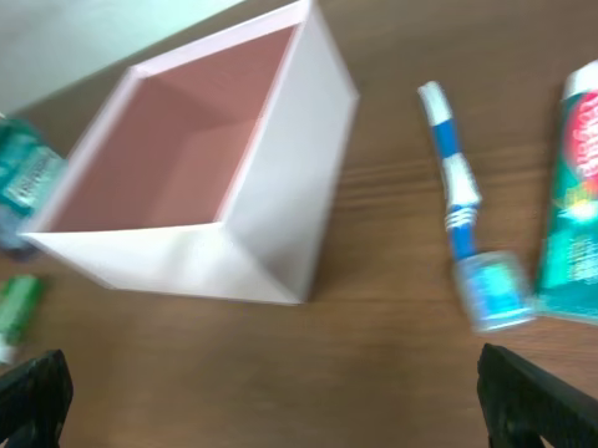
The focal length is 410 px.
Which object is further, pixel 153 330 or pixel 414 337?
pixel 153 330

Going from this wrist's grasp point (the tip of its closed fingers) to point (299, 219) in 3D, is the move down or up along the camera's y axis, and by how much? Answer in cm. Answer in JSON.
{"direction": "up", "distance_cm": 3.7}

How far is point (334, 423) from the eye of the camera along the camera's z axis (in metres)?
0.209

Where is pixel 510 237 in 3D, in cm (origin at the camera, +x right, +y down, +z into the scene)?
(11.2, 0.7, 22.4)

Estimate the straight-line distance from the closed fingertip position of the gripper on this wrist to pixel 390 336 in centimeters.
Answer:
14.2

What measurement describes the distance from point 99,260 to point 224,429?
14.8cm

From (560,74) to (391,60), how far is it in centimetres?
13.0

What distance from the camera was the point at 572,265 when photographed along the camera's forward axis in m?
0.192

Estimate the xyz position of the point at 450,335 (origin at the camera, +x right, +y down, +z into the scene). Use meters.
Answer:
(0.075, 0.056, 0.209)

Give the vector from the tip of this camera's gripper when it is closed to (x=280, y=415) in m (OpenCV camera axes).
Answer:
(-0.002, 0.071, 0.129)

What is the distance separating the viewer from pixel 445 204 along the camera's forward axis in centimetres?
25.3

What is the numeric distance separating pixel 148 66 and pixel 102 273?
193mm

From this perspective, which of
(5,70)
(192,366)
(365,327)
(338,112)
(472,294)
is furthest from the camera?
(5,70)

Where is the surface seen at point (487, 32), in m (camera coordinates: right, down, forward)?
(0.145, -0.148, 0.322)

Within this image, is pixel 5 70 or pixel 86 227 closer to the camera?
pixel 86 227

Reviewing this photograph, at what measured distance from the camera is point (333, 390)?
0.219m

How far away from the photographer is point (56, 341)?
1.143 feet

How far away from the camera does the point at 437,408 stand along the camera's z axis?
0.193m

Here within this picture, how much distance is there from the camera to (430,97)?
29.7 centimetres

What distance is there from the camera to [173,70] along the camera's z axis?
359 millimetres

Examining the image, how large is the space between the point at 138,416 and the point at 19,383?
21.9 centimetres

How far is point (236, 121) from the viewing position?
40.6 centimetres

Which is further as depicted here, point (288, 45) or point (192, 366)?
point (288, 45)

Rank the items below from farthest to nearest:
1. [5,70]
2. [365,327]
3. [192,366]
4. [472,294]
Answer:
1. [5,70]
2. [192,366]
3. [365,327]
4. [472,294]

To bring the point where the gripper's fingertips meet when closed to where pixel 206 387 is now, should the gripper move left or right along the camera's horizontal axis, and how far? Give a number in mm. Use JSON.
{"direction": "left", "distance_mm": 51}

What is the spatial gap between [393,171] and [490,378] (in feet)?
0.690

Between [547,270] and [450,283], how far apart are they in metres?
0.045
